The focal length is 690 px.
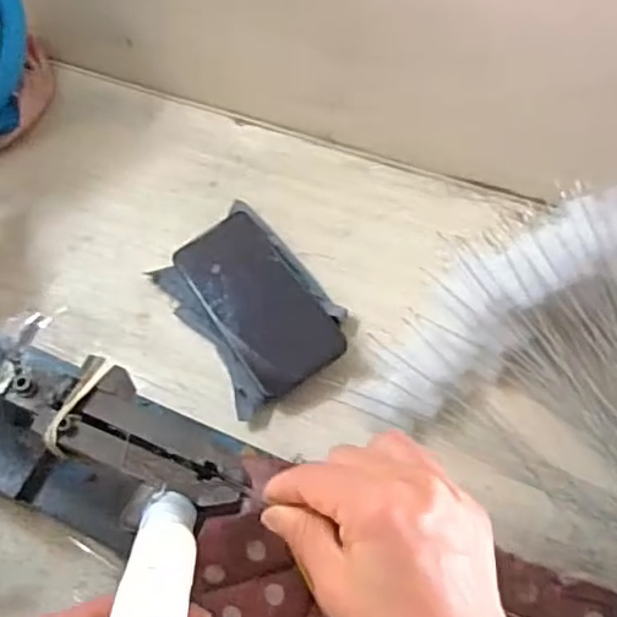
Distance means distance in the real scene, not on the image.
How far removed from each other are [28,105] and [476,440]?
0.525 meters

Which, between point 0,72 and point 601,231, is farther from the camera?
point 0,72

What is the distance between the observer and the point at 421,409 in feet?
1.681

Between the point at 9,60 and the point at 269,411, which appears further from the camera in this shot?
the point at 9,60

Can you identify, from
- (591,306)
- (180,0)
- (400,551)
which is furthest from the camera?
(180,0)

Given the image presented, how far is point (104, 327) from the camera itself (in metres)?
0.577

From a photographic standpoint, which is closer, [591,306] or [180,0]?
[591,306]

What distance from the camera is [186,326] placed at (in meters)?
0.568

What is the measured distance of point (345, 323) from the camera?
0.564m

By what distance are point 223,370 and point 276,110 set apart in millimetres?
267

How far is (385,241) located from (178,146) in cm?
22.8

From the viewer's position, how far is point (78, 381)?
1.208 ft

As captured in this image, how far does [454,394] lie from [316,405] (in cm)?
10.3

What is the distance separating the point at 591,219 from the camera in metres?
0.521

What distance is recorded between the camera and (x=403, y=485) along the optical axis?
0.937 ft

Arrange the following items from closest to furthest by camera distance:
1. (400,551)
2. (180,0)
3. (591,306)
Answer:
1. (400,551)
2. (591,306)
3. (180,0)

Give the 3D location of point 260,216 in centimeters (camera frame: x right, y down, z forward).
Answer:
(-4.7, -8.4, 62.6)

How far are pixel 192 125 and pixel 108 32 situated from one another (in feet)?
0.402

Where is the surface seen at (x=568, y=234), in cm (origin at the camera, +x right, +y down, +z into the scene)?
(18.6, -5.5, 52.7)

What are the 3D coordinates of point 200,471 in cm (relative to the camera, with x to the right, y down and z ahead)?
(-5.6, 8.2, 34.7)

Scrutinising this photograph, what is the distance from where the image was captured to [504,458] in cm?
51.4

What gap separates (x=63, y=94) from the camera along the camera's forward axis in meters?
0.701

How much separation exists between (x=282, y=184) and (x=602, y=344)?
297 mm
